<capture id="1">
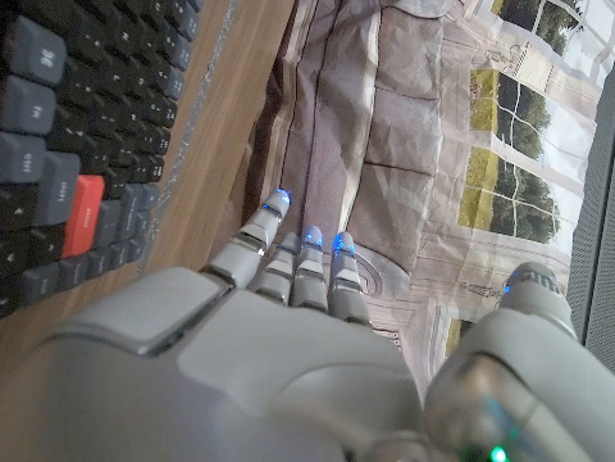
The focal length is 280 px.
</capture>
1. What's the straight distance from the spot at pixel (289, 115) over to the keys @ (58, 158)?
47.5 centimetres
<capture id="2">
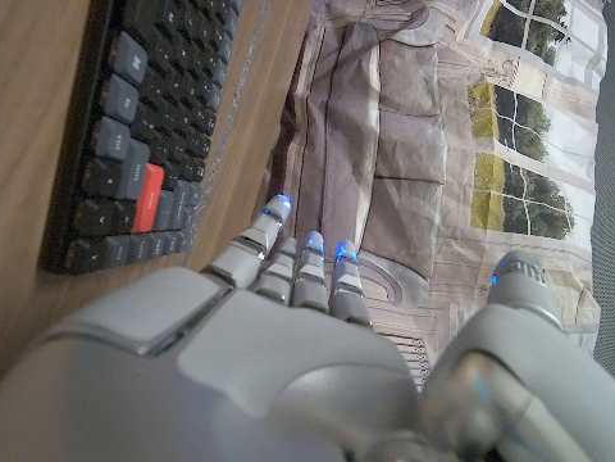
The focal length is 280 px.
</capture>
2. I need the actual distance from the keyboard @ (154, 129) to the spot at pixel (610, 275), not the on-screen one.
167.3 centimetres
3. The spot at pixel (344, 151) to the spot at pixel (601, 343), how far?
136.5 centimetres
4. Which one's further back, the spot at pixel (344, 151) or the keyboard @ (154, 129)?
the spot at pixel (344, 151)
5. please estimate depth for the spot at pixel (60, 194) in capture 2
15.1 centimetres
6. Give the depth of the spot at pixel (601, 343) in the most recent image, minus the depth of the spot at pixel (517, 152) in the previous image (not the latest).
45.7 centimetres
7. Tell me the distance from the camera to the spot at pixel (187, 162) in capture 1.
32.9 centimetres
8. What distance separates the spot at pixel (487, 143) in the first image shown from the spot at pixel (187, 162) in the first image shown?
55.1 centimetres
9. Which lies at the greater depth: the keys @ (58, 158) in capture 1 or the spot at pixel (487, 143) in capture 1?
the spot at pixel (487, 143) in capture 1
